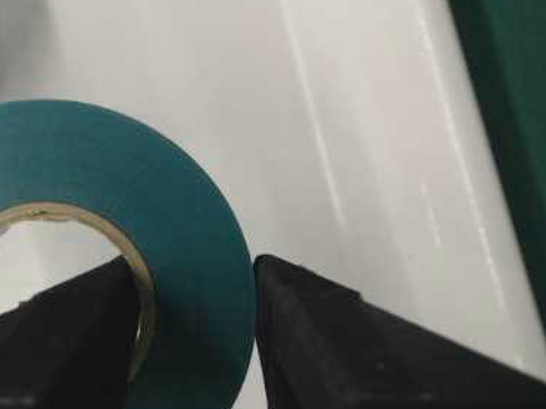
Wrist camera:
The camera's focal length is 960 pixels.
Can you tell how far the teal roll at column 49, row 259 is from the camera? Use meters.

0.231 m

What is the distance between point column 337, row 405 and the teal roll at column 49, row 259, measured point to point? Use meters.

0.148 m

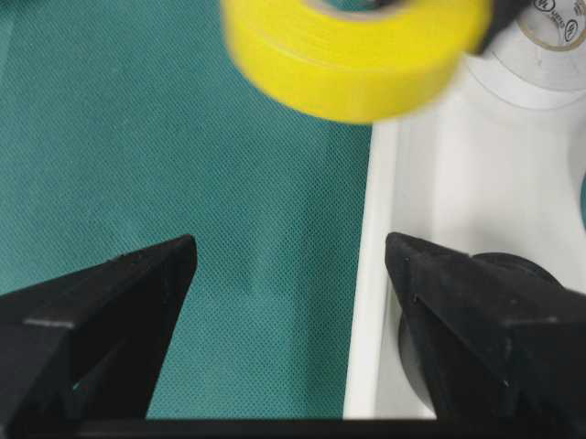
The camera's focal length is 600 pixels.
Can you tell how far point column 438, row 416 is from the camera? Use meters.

0.121 m

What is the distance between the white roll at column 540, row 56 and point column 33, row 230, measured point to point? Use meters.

0.224 m

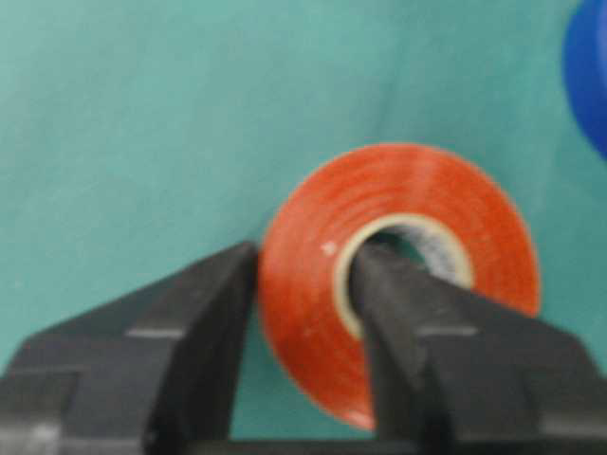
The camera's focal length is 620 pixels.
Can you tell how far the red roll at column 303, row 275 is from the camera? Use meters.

0.146 m

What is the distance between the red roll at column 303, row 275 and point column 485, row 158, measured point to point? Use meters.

0.070 m

